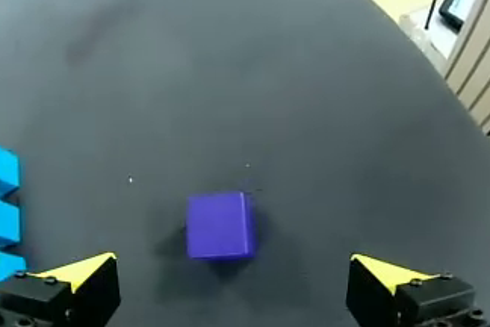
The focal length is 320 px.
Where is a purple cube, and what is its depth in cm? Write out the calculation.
Location: (218, 218)
Opposite edges: (186, 227), (251, 224)
Span in the image = √((251 − 186)² + (227 − 224)²) = 65 px
Real span ≈ 3.2 cm
Depth = focal length × real span ÷ span in the image = 320 × 3.2 ÷ 65 = 15.8 cm
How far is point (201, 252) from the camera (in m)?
0.144
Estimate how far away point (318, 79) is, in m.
0.205
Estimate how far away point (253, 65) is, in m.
0.221
